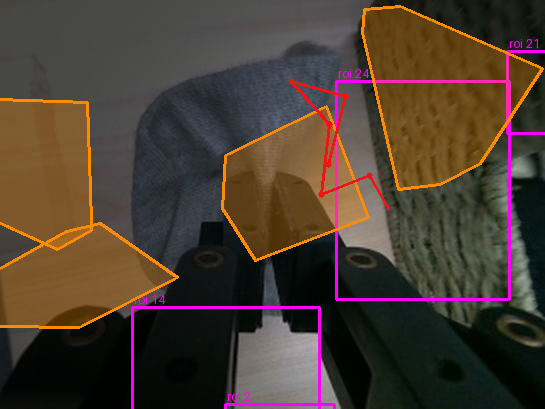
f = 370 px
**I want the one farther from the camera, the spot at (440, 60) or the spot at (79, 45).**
The spot at (79, 45).

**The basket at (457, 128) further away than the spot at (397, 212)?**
No

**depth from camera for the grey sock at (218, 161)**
It's about 138 mm away.

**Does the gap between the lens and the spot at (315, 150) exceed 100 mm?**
Yes

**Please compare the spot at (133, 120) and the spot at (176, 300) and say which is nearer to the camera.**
the spot at (176, 300)

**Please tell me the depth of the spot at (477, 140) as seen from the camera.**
Close to 130 mm.

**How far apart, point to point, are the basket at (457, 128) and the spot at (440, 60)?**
It's about 26 mm.

